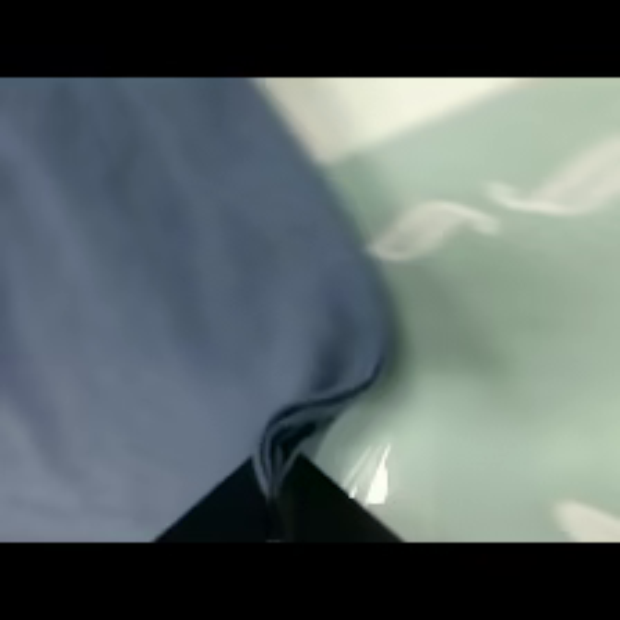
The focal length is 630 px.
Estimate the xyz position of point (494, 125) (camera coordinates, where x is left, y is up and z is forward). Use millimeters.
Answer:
(-46, 45, 130)

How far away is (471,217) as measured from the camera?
142 millimetres

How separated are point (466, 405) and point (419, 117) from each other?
2.92 inches

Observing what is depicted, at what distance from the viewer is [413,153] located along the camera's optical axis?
0.141 meters

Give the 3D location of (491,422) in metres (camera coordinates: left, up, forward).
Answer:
(-0.058, -0.020, 0.165)

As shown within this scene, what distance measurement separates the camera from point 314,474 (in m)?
0.172

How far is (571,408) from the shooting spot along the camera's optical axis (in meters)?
0.152

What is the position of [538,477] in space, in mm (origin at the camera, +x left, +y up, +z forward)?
(-70, -35, 166)

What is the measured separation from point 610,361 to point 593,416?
0.051 feet

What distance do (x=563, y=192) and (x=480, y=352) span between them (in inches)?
1.72

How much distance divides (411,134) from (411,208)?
0.057 feet

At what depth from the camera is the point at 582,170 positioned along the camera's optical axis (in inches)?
4.98

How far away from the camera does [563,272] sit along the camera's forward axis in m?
0.138

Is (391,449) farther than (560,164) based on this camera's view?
Yes

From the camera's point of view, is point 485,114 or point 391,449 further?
point 391,449

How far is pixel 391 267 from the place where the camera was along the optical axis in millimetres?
159

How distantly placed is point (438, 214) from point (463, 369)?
41 millimetres

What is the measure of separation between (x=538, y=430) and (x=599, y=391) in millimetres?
19

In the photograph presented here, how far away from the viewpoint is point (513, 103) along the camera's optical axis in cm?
12.7

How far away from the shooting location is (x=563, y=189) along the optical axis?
0.426ft
